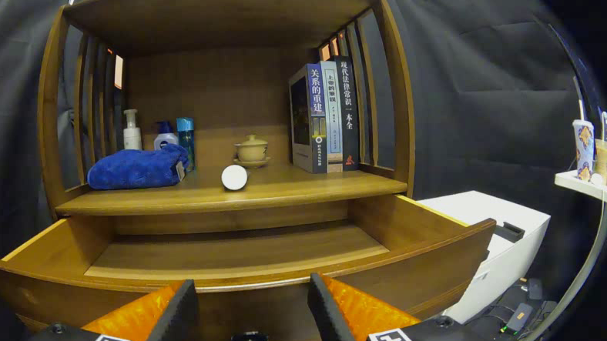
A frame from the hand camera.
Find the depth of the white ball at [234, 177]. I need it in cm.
37.8 cm.

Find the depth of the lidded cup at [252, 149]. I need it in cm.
61.3 cm.

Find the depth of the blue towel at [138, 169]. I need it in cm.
38.7 cm.

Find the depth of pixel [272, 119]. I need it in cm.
72.3 cm.

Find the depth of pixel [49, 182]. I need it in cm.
23.9 cm.

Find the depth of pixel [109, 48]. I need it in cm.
42.3 cm.

